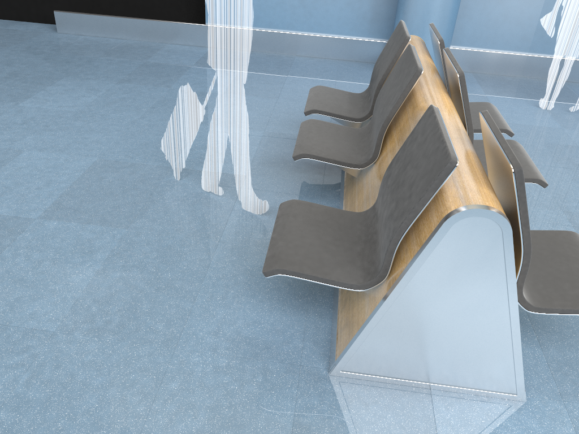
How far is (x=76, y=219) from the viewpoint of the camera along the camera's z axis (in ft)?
8.74

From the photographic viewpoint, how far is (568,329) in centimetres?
219

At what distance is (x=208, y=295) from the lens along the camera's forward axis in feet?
7.31

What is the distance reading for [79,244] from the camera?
8.14ft

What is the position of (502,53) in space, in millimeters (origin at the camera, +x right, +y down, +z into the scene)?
(2311, -1777, 5444)

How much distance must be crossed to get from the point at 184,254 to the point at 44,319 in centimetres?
69

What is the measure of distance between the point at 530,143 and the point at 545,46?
2081mm

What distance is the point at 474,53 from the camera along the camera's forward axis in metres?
5.48

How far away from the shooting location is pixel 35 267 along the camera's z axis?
2.32 meters

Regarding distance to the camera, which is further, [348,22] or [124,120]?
[348,22]

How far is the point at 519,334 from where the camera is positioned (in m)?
1.68

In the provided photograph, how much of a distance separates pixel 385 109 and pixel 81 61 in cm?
372

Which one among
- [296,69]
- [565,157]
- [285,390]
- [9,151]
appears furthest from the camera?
[296,69]

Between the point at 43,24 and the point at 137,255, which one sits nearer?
the point at 137,255

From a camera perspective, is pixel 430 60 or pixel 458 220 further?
pixel 430 60

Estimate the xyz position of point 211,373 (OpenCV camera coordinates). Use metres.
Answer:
(-0.29, 0.58, 1.87)

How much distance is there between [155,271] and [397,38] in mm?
1984

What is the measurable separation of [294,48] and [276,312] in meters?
4.21

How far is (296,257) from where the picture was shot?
1.83m

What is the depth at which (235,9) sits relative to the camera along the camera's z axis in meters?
2.32

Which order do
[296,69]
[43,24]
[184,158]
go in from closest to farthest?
[184,158], [296,69], [43,24]

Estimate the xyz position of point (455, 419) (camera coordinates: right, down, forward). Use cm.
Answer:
(59, 71, 177)

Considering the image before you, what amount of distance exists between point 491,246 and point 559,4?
370 centimetres
